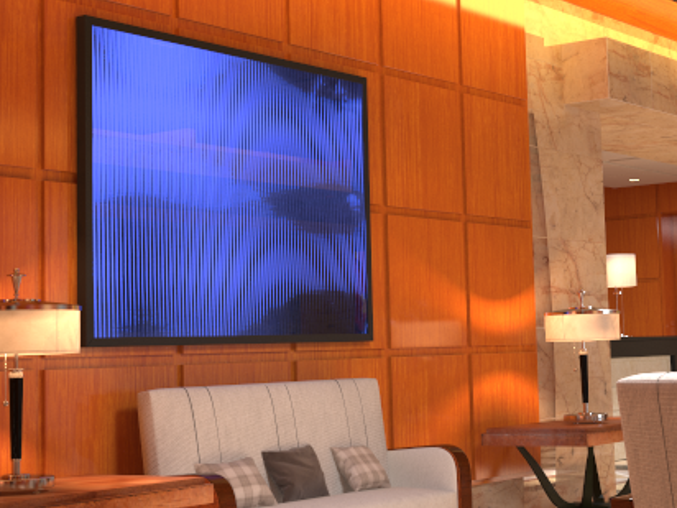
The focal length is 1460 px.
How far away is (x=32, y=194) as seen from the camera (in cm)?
632

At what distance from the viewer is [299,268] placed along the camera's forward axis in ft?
24.7

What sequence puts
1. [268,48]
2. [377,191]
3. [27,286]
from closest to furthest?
[27,286]
[268,48]
[377,191]

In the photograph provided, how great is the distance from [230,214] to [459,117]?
2195mm

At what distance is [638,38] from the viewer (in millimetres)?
10901

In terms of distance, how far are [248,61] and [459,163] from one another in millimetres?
1939

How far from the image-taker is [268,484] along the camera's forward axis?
22.4 feet

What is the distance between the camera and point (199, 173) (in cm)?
702

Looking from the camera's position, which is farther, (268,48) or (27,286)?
(268,48)

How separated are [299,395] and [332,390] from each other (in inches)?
10.0

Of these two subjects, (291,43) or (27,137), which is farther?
(291,43)

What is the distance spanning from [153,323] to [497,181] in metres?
3.11

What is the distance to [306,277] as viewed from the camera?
7.57 metres

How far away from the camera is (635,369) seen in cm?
1384

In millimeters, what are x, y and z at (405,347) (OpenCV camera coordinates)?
(380, 529, 8271)

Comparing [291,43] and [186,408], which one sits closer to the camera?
[186,408]

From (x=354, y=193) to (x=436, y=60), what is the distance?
1.25 m

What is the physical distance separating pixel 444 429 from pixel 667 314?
9712mm

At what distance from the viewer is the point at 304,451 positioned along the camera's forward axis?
6988mm

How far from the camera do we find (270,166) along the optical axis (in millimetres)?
7409

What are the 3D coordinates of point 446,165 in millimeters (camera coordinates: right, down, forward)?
(646, -533, 8710)

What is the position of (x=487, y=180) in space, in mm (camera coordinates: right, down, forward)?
(929, -462, 9050)

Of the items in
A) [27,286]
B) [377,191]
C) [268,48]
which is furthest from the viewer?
[377,191]
